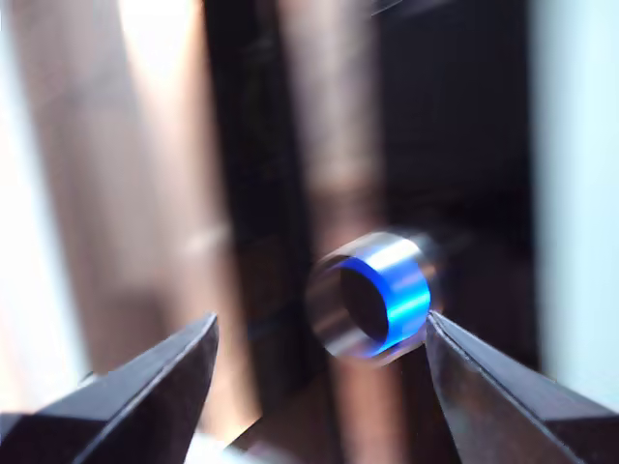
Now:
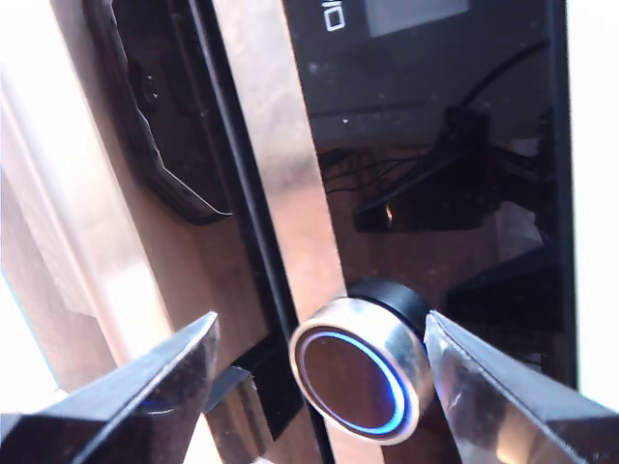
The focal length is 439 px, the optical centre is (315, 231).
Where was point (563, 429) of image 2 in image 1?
on the gripper
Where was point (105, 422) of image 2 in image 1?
on the gripper
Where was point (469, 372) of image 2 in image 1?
on the gripper
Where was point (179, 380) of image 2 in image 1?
on the gripper
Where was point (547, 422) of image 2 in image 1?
on the gripper
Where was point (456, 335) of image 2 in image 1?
on the gripper
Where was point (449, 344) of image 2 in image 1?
on the gripper
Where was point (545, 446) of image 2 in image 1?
on the gripper
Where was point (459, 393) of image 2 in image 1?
on the gripper
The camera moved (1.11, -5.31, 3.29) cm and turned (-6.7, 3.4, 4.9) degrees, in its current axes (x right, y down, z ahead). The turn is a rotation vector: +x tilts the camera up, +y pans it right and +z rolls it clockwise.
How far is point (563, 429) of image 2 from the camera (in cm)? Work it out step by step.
In image 1: it moves with the camera, so can't triangulate
Depth ≈ 7.2 cm
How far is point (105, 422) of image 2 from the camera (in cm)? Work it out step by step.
In image 1: it moves with the camera, so can't triangulate
Depth ≈ 7.5 cm
